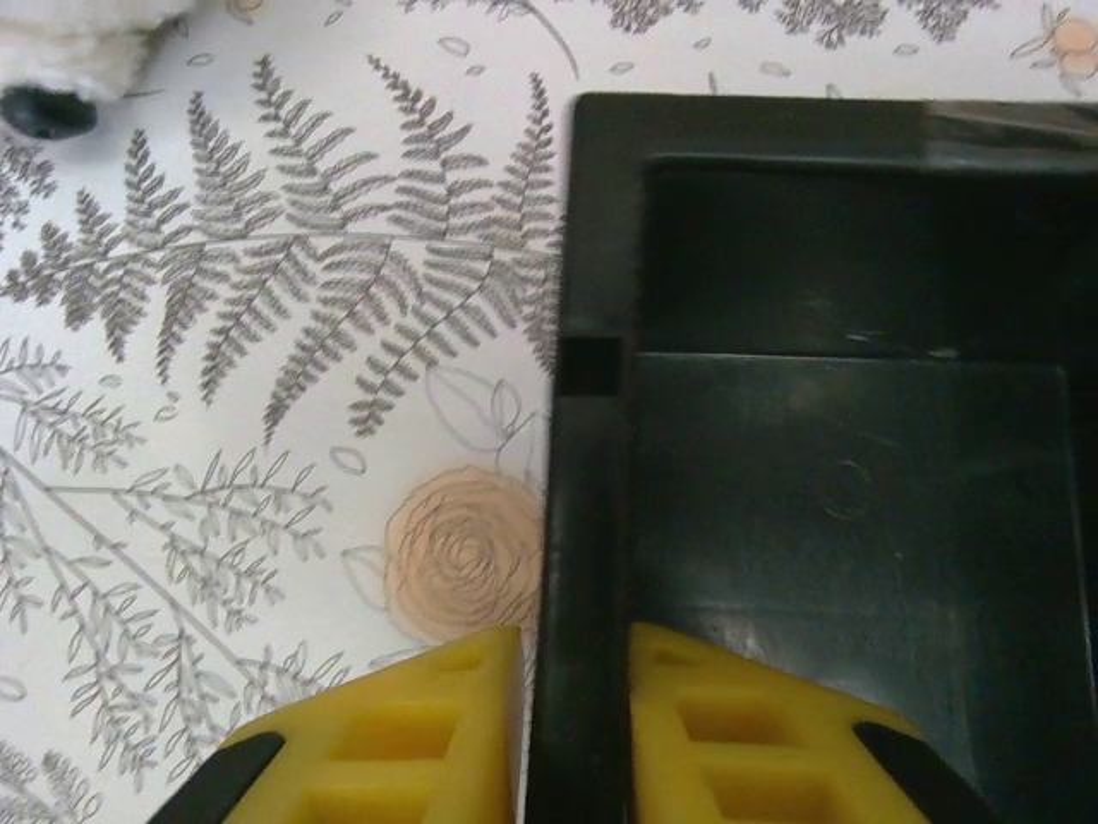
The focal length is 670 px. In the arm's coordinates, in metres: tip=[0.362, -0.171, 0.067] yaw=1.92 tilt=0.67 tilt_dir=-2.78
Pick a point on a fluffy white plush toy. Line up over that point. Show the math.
Fluffy white plush toy: pixel (71, 52)
Where the gripper would land: (567, 657)
Error right in the picture ≈ -0.107 m
Error up in the picture ≈ 0.123 m
Picture right, in the arm's axes = (cos(yaw), sin(yaw)) = (cos(1.92), sin(1.92)) = (-0.342, 0.940)
Picture up, in the arm's axes = (-sin(yaw), cos(yaw)) = (-0.940, -0.342)
Move = error right * picture right + error up * picture up = -0.107 * (-0.342, 0.940) + 0.123 * (-0.940, -0.342) = (-0.079, -0.143) m
Goal = tip + move = (0.362, -0.171) + (-0.079, -0.143) = (0.283, -0.314) m
Length of the move = sqrt((-0.079)^2 + (-0.143)^2) = 0.163 m
Lined up before the move (within 0.02 m)? 0.163 >= 0.02, so no
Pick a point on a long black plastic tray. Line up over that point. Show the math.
Long black plastic tray: pixel (826, 455)
Where the gripper would land: (567, 657)
Error right in the picture ≈ 0.054 m
Error up in the picture ≈ 0.035 m
Picture right, in the arm's axes = (cos(yaw), sin(yaw)) = (cos(1.92), sin(1.92)) = (-0.342, 0.940)
Picture up, in the arm's axes = (-sin(yaw), cos(yaw)) = (-0.940, -0.342)
Move = error right * picture right + error up * picture up = 0.054 * (-0.342, 0.940) + 0.035 * (-0.940, -0.342) = (-0.051, 0.039) m
Goal = tip + move = (0.362, -0.171) + (-0.051, 0.039) = (0.311, -0.132) m
Length of the move = sqrt((-0.051)^2 + 0.039^2) = 0.064 m
Lined up before the move (within 0.02 m)? 0.064 >= 0.02, so no
